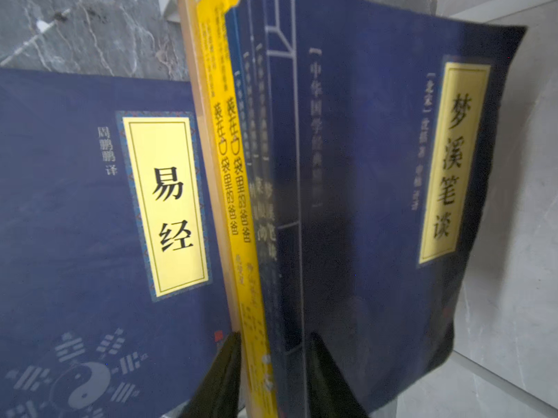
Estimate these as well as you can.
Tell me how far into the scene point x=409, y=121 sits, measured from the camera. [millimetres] Close to 102 mm.
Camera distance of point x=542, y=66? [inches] 9.7 in, roughly.
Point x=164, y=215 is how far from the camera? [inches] It's 5.0 in away.
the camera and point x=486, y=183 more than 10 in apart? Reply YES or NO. NO
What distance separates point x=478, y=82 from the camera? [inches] Depth: 4.5 in.
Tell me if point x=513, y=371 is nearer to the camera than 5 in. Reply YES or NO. NO
